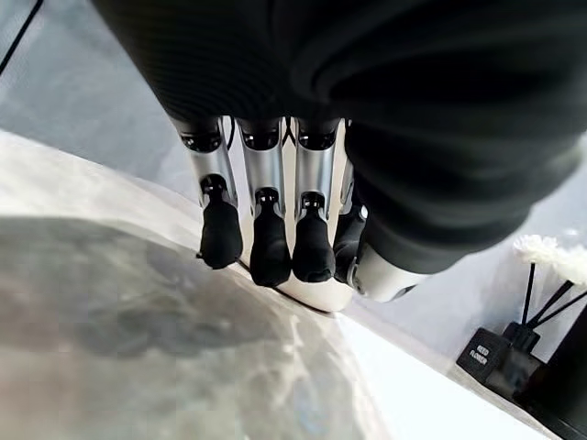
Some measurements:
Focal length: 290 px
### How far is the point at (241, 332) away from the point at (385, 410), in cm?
My estimate is 4.1 centimetres.

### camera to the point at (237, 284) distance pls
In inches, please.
It's about 4.1 inches away.

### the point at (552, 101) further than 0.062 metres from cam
Nope

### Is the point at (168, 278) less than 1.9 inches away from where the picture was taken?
Nope

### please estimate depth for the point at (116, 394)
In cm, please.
Maybe 4.6 centimetres.

